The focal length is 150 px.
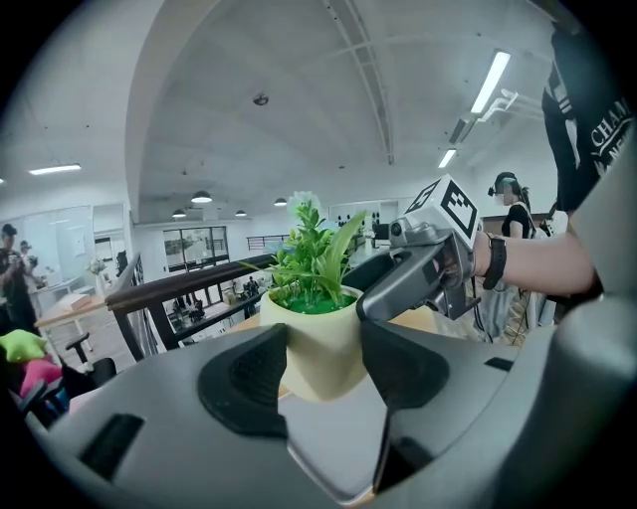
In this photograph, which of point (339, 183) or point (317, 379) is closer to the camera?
point (317, 379)

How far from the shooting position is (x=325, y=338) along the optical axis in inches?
3.49

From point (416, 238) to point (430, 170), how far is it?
6286mm

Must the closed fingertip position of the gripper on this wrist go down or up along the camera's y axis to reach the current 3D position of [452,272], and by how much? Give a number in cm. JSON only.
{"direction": "up", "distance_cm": 3.2}

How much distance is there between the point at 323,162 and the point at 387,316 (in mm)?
5746

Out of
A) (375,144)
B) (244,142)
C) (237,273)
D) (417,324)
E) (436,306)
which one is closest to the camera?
(436,306)

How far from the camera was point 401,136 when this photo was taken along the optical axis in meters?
3.062

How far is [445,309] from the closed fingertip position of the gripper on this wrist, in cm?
13.2

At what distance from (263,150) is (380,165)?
4.059 m

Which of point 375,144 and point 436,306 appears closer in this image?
point 436,306

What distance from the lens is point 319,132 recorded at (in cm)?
316.8

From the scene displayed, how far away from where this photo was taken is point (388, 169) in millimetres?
4864

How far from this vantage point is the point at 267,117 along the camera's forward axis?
7.993 ft

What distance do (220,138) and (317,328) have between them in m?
4.516

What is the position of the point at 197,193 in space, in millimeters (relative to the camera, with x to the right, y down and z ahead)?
(-2976, -1392, 2901)

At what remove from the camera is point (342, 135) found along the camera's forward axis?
3.309 m

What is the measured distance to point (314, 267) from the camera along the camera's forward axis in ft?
0.366

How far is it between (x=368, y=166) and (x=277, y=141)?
3402 millimetres

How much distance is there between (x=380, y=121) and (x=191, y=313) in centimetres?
990.8

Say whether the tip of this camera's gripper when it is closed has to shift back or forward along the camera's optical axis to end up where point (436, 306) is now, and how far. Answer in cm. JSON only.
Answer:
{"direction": "forward", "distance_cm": 2.7}

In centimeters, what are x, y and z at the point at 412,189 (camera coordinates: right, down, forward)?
(336.8, -226.4, 480.1)

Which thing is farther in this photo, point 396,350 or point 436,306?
point 436,306

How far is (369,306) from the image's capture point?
0.313 ft

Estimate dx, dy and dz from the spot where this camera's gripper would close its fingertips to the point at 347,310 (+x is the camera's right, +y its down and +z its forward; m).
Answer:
(0.010, -0.014, -0.015)

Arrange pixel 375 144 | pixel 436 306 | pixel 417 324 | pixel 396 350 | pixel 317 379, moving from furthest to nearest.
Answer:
pixel 375 144, pixel 417 324, pixel 436 306, pixel 317 379, pixel 396 350

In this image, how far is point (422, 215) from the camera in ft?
0.463

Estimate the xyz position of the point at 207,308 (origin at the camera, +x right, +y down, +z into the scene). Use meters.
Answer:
(-5.818, 2.987, 6.371)
